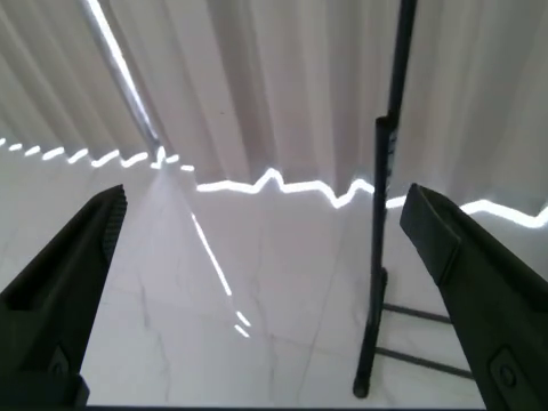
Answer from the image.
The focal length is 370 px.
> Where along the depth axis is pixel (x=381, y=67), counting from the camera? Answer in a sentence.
The picture puts pixel (x=381, y=67) at a depth of 111.8cm.
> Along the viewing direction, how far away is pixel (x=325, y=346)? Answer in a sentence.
The camera sees pixel (x=325, y=346) at a depth of 112.4cm.
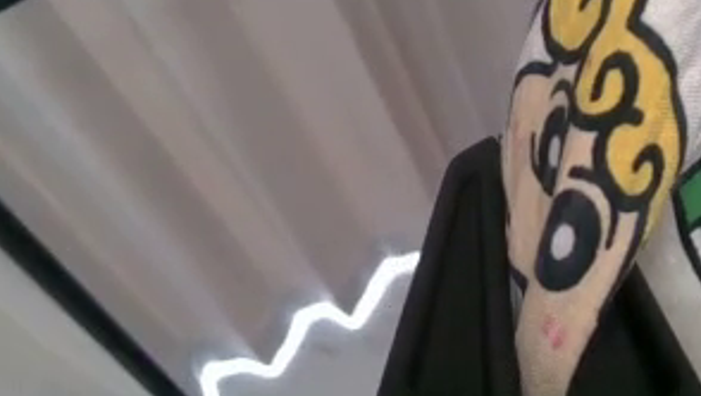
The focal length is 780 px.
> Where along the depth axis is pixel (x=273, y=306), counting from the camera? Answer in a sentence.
The picture puts pixel (x=273, y=306) at a depth of 158.7cm.
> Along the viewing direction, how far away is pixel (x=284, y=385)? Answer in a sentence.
The camera sees pixel (x=284, y=385) at a depth of 160.2cm.
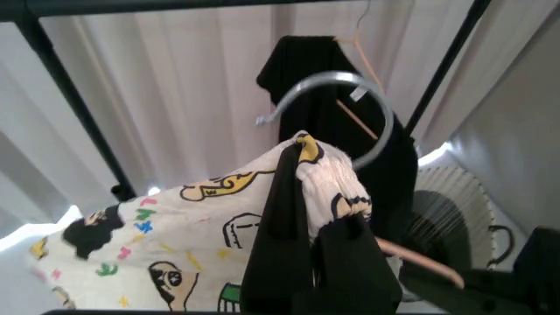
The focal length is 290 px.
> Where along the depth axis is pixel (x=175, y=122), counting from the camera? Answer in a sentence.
The picture puts pixel (x=175, y=122) at a depth of 112.8cm.
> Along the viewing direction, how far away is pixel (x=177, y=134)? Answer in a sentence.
The camera sees pixel (x=177, y=134) at a depth of 117.9cm.
